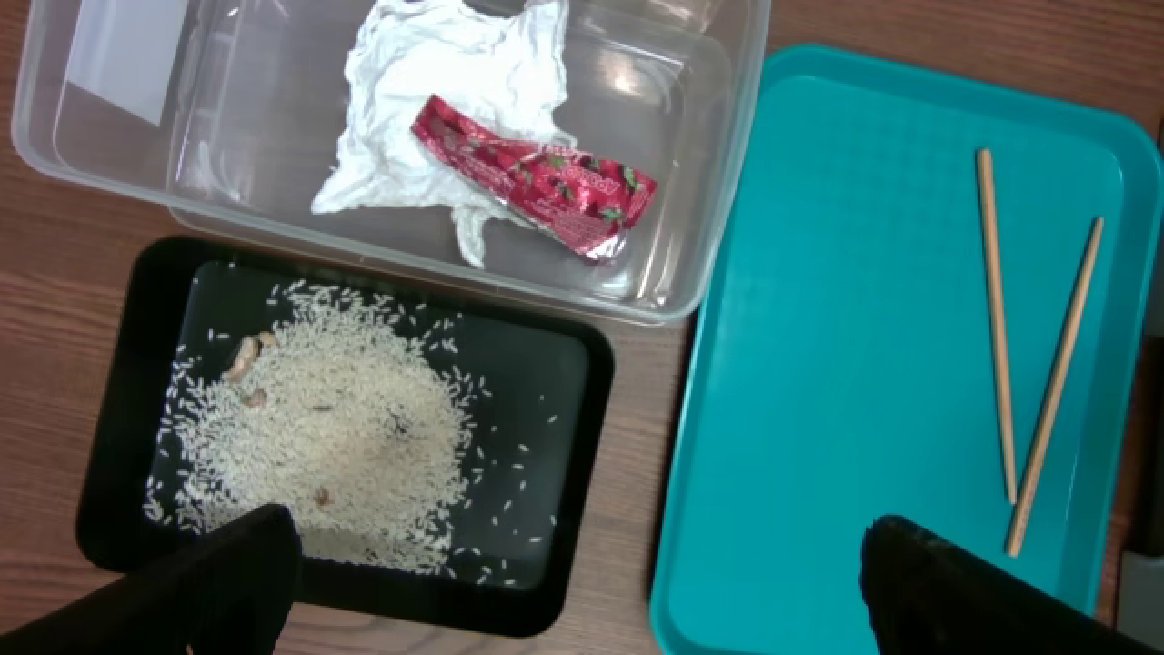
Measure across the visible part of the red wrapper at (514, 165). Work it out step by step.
Physical size ≈ 13.2 cm
Endpoints: (419, 117), (633, 225)
Size in pixels = √((633 - 419)² + (225 - 117)²) = 240 px
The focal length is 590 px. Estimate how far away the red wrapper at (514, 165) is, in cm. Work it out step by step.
Distance from the camera = focal length × physical size / size in pixels = 590 × 13.2 / 240 = 32.5 cm
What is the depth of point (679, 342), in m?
0.386
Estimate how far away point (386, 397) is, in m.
0.365
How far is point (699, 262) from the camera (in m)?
0.285
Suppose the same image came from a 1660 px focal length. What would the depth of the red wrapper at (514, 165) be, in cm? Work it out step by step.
Distance from the camera = focal length × physical size / size in pixels = 1660 × 13.2 / 240 = 91.3 cm
